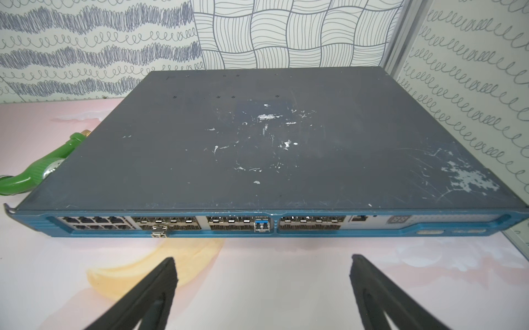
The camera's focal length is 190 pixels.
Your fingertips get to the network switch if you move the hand 7 mm to the left, 9 mm up and 142 mm forward.
